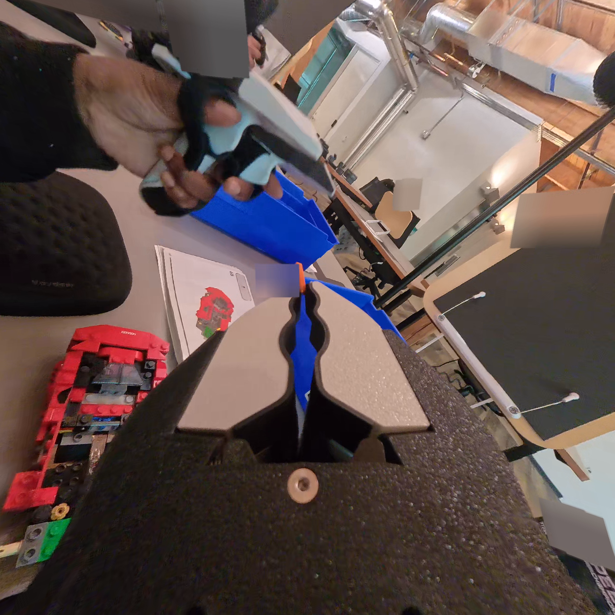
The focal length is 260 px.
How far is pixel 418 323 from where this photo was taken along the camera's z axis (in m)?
2.707

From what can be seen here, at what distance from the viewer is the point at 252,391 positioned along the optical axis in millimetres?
73

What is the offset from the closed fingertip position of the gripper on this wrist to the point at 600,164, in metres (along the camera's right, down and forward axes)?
(3.552, -1.722, 2.981)

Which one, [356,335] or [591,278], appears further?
[591,278]

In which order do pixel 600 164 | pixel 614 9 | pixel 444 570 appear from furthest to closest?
pixel 600 164 > pixel 614 9 > pixel 444 570

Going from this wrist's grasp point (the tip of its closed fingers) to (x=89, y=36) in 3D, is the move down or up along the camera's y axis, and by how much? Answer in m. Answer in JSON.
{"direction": "up", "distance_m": 0.548}

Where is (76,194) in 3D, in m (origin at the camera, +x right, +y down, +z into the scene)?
(-0.247, -0.120, 0.275)

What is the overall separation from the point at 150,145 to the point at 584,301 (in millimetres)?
643

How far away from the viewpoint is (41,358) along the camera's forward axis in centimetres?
18.9

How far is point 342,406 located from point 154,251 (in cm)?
34.5

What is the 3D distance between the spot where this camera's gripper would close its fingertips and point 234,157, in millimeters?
127

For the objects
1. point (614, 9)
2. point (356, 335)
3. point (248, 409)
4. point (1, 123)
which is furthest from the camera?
point (614, 9)

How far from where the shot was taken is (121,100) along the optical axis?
159 millimetres

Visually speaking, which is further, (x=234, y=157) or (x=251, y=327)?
(x=234, y=157)

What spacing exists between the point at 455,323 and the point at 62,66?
0.595 meters

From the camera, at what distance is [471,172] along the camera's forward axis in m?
4.240

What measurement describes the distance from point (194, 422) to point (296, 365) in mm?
280

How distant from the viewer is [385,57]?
187.10 inches

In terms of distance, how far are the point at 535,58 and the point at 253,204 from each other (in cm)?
382.1

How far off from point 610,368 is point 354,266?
3.233m

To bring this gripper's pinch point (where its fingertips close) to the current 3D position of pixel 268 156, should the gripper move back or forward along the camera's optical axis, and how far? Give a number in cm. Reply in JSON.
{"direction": "forward", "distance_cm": 5.3}

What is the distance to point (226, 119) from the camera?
151 millimetres

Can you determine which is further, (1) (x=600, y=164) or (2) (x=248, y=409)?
(1) (x=600, y=164)

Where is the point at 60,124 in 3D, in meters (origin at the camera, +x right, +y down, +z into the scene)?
(-0.157, -0.117, 0.164)

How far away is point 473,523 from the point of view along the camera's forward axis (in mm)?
45

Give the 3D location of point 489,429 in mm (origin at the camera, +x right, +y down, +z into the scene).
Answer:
(2270, 1517, 3211)

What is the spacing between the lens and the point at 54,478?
157 millimetres
